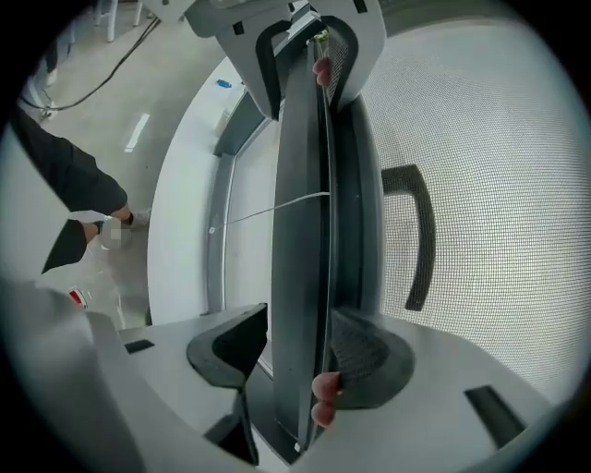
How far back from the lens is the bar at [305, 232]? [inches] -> 5
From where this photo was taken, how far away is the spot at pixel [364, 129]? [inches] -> 4
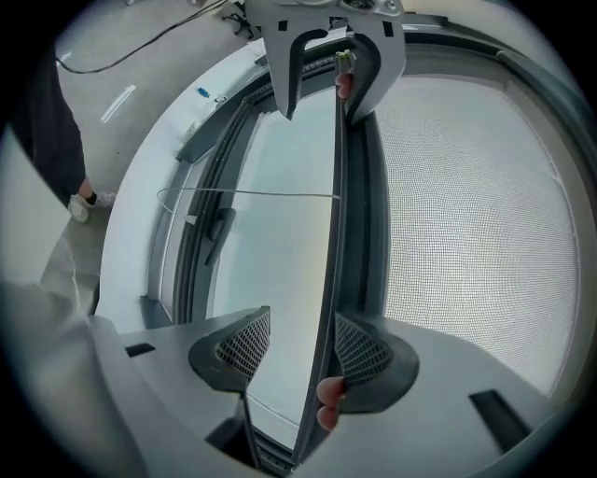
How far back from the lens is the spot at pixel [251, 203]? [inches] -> 11
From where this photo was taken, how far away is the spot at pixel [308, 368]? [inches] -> 6
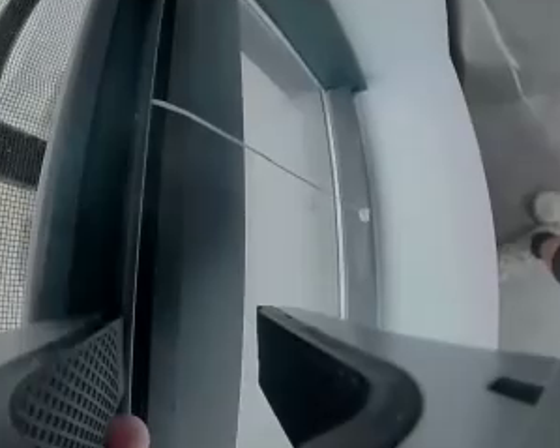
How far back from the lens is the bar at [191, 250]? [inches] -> 4
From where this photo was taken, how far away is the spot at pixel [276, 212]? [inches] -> 20
